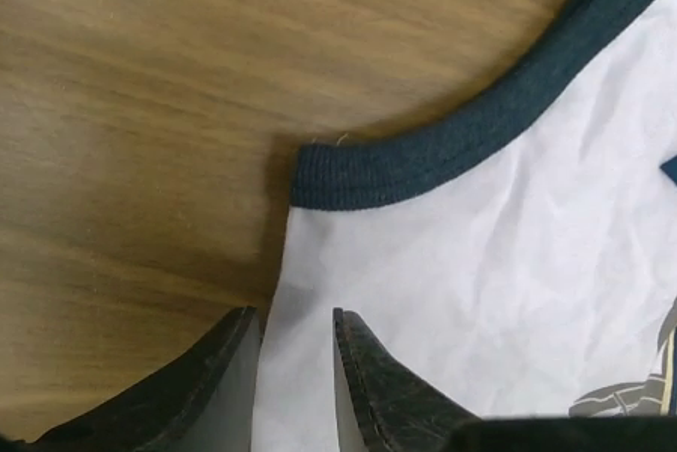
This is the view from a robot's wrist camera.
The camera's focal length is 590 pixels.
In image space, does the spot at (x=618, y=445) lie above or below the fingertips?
The spot at (x=618, y=445) appears below the fingertips in the frame.
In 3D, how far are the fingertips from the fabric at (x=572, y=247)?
The fabric at (x=572, y=247) is located 98 mm from the end effector's fingertips.
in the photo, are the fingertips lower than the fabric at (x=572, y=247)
Yes.
